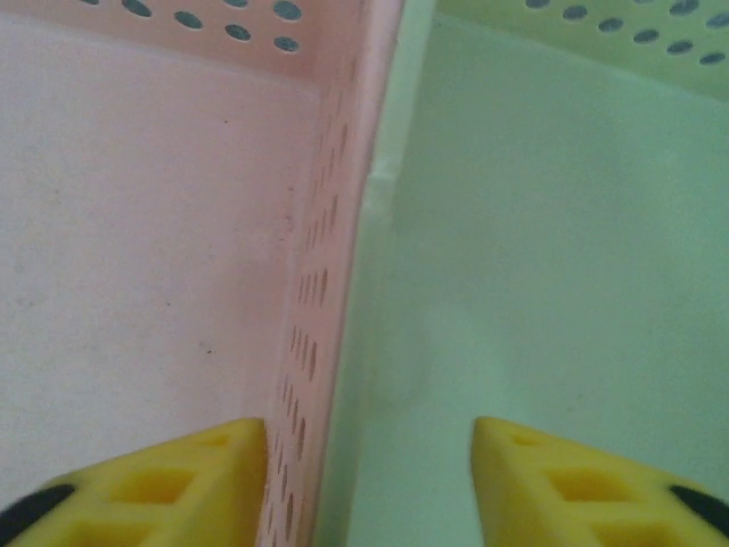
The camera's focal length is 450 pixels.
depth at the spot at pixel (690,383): 182 mm
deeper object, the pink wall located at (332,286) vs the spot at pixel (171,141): the spot at pixel (171,141)
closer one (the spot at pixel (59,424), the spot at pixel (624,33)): the spot at pixel (59,424)
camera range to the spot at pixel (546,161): 174 mm
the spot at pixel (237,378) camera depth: 150 mm
